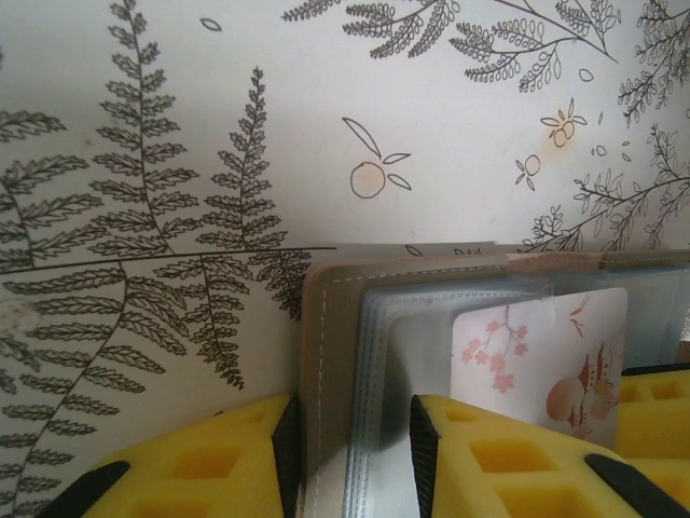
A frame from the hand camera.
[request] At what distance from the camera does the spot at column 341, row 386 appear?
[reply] around 0.090 m
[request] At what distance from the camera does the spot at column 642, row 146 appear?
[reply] around 0.137 m
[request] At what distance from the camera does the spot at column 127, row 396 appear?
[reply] around 0.076 m
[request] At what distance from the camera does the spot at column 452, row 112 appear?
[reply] around 0.098 m
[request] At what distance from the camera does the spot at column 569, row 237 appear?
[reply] around 0.129 m
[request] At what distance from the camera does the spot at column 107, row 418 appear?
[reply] around 0.075 m
